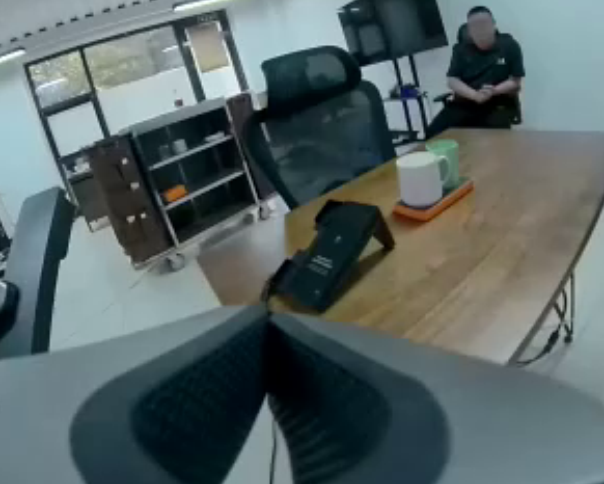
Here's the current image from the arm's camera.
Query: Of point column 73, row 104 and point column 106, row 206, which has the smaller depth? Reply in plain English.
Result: Of point column 73, row 104 and point column 106, row 206, the camera is closer to point column 106, row 206.
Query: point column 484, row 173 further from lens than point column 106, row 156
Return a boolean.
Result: False
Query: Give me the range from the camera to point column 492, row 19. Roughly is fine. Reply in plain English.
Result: Point column 492, row 19 lies at roughly 151 cm from the camera.
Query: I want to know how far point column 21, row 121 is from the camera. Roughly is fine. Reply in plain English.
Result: In this image, the depth of point column 21, row 121 is roughly 304 cm.
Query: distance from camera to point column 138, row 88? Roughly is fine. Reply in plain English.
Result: The estimated depth of point column 138, row 88 from the camera is 368 cm.
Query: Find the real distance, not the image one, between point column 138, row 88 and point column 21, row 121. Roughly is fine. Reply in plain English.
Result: A string stretched from point column 138, row 88 to point column 21, row 121 would measure 175 cm.
